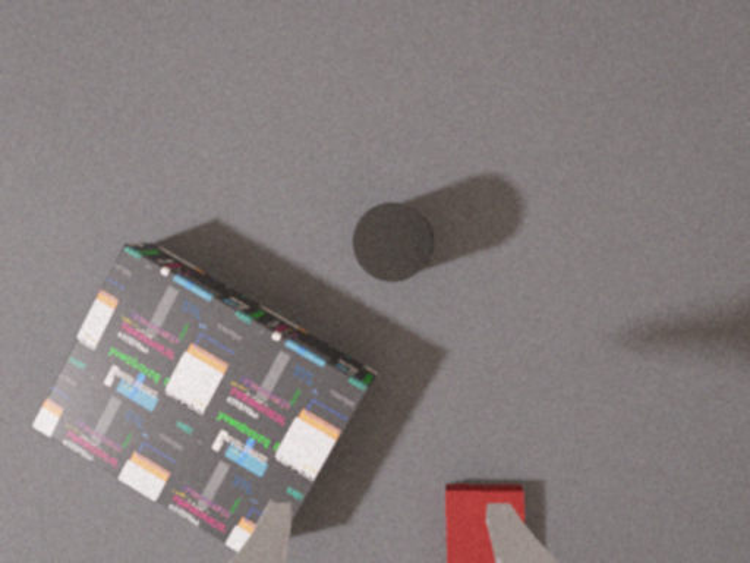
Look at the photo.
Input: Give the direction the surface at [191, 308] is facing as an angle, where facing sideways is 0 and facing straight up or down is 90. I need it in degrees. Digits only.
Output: 90
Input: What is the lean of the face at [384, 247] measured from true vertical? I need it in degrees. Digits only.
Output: 90
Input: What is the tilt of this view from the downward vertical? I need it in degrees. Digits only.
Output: 8
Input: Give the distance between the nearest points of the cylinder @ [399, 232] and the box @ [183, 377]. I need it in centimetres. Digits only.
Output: 3.8
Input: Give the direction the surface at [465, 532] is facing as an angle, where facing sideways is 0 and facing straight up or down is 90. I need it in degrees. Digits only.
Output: 90
